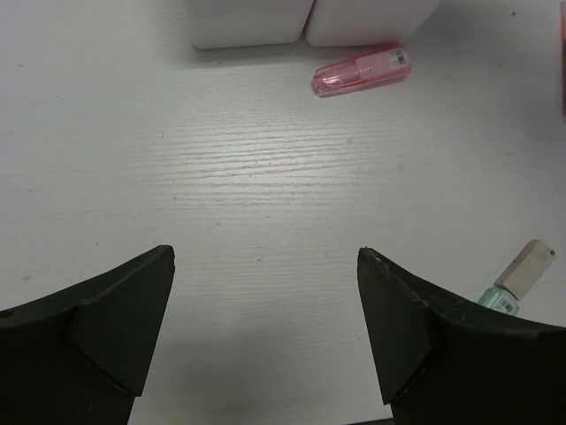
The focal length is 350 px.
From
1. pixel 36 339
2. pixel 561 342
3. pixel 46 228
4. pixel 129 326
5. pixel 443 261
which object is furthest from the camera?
pixel 443 261

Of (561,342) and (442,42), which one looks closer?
(561,342)

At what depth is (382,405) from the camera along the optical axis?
277 mm

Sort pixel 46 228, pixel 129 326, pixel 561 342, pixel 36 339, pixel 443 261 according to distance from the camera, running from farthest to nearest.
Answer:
pixel 443 261 > pixel 46 228 > pixel 129 326 > pixel 36 339 > pixel 561 342

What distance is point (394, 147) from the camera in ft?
0.96

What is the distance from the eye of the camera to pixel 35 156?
0.26 metres

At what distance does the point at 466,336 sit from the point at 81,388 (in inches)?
3.36

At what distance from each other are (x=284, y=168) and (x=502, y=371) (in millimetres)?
237

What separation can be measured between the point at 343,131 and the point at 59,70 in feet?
0.75

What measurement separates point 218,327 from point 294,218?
10.2 centimetres

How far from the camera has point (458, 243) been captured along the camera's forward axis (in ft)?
0.97

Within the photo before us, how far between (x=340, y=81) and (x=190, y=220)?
0.16 metres

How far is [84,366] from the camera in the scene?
0.08m

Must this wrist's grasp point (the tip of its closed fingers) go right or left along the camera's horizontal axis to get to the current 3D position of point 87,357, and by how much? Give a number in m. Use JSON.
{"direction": "left", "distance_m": 0.041}

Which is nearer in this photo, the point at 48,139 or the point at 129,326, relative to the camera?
the point at 129,326

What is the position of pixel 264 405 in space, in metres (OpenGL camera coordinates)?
(-0.009, -0.146, -0.265)

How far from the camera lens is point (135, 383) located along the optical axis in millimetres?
112

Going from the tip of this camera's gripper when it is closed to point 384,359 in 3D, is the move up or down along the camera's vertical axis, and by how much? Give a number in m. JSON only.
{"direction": "down", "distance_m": 0.029}

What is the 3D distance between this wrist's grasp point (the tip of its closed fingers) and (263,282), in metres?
0.13

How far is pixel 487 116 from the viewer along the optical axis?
1.008 feet

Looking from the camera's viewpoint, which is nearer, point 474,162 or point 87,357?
point 87,357

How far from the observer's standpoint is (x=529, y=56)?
0.32 metres

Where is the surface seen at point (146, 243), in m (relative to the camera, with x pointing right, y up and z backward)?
(-0.099, -0.021, -0.264)

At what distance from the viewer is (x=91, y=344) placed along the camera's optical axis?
0.281 ft

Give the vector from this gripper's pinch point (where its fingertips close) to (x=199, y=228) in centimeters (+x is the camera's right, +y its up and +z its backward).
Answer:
(-5.4, 0.7, -12.0)

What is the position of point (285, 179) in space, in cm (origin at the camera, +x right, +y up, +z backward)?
(0.7, 2.9, -28.0)

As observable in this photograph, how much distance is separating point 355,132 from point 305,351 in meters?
0.18
